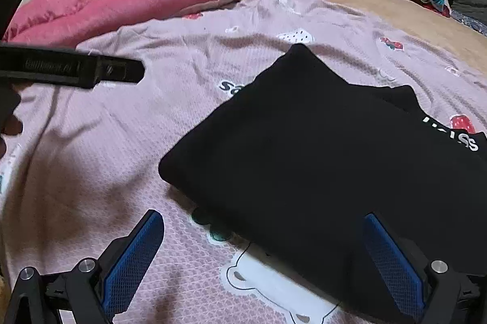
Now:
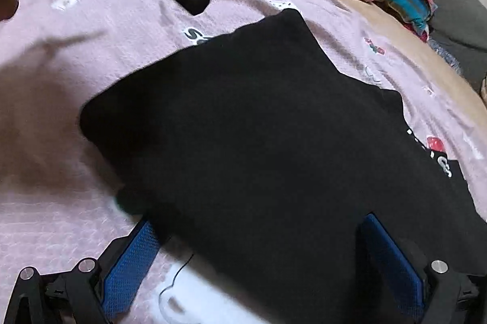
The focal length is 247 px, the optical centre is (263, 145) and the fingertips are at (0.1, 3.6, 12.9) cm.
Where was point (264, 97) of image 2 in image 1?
[284, 129]
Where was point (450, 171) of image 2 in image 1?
[476, 145]
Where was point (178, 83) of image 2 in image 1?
[222, 131]
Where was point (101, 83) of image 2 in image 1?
[167, 141]
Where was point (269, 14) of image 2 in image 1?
[284, 50]
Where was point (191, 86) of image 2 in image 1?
[230, 133]
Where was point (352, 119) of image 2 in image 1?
[360, 126]
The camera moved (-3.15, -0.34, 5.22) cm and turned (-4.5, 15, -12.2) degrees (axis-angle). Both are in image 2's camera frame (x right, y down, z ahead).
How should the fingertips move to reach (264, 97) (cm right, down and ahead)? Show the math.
Match in image 1: (284, 129)
Lens distortion: small
Corrected for the turn = (284, 129) rotated by (4.5, -15, 12.2) degrees = (224, 107)
Disparity in x = 224 − 264 = -40 px
Pixels from centre = 224 − 263 = -39 px
Depth = (focal length × move right − pixels from centre × move ahead) / disparity = (247 × (-3.15) − (-39) × 5.22) / (-40) = (-778.05 − (-203.58)) / (-40) = -574.47 / (-40) = 14.4 cm
Right of the camera = (x − centre x) × depth / focal length = (264 − 263) × 14.4 / 247 = 0.1 cm
Down from the camera = (y − centre y) × depth / focal length = (97 − 145) × 14.4 / 247 = -2.8 cm
Offset = (right, down, depth) − fingertips = (0.1, -2.8, 14.4) − (0.1, 3.6, 12.9) = (0.0, -6.4, 1.5) cm
Is that point where the fingertips would close? no
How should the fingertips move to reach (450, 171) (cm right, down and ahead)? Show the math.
Match in image 1: (476, 145)
Lens distortion: too large to triangulate
Estimated depth ≈ 23.7 cm
Right of the camera ≈ 22.9 cm
Down from the camera ≈ 3.3 cm
Offset = (right, down, depth) − fingertips = (22.9, 3.3, 23.7) − (0.1, 3.6, 12.9) = (22.8, -0.3, 10.8) cm
Is that point where the fingertips would close? no
